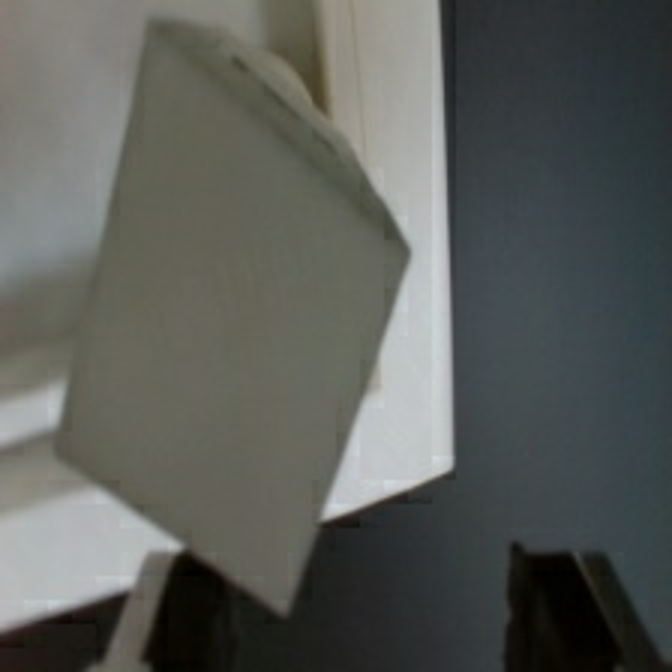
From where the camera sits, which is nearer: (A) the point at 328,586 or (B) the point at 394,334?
(B) the point at 394,334

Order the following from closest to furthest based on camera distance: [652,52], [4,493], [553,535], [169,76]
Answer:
[169,76] < [4,493] < [652,52] < [553,535]

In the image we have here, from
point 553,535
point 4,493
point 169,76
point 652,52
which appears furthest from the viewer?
point 553,535

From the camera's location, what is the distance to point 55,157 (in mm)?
131

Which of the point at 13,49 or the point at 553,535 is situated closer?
the point at 13,49

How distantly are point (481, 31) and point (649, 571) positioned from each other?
5.74 inches

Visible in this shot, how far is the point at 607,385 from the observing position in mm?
174

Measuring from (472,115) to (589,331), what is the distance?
0.064 metres

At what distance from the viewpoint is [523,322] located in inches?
6.44

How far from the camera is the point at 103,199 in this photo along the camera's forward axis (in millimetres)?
134

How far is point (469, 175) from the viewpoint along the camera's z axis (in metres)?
0.150

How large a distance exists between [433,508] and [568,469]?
2.06 inches

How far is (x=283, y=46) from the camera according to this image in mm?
132

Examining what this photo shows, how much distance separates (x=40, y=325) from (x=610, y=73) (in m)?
0.179

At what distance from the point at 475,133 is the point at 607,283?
0.059 m

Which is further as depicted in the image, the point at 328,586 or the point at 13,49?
the point at 328,586

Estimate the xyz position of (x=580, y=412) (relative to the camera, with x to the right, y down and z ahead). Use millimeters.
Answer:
(88, 17, 174)

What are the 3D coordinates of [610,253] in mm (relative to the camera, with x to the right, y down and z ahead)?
(92, -15, 163)

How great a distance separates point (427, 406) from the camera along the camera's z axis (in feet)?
0.430

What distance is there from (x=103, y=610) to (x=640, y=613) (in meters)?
0.211

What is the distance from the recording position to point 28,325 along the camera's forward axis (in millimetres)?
139

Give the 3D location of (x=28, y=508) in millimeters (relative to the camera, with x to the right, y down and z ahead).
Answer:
(-80, 26, 121)

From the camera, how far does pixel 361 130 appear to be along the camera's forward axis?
114 millimetres
